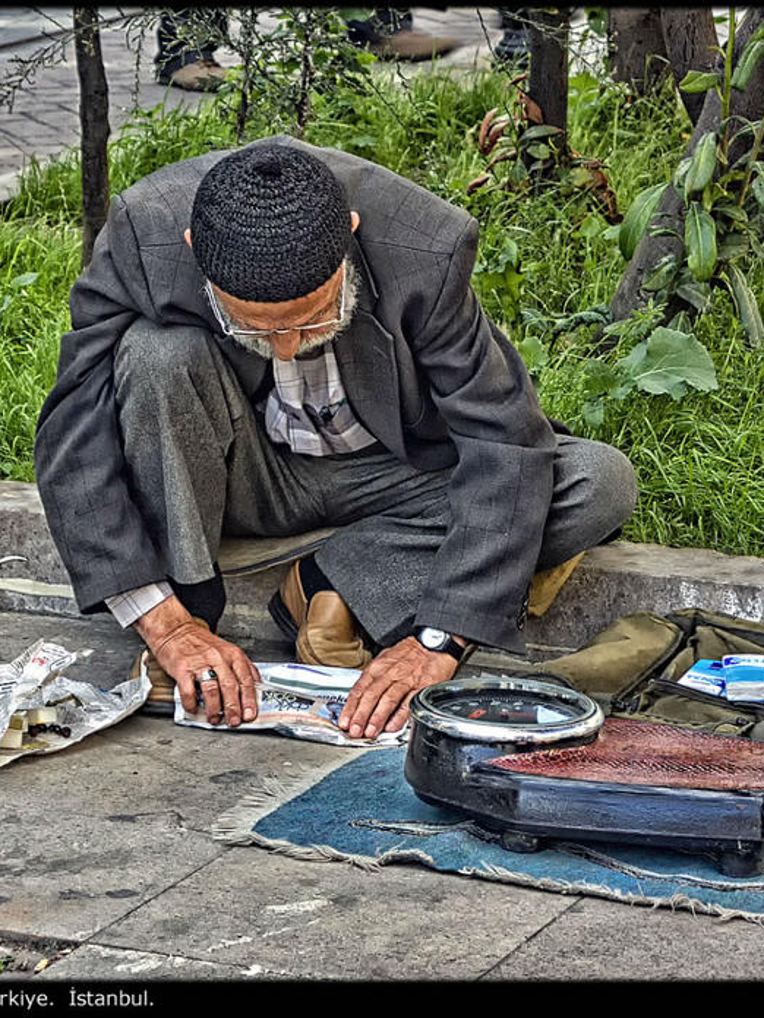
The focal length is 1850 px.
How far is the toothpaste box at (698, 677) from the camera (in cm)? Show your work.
Edge pixels: (677, 681), (724, 681)
True size ≈ 8.6 cm
Size in pixels = 724 - 677 = 47 px
Depth = focal length · true size / size in pixels = 1850 · 8.6 / 47 = 338.5 cm
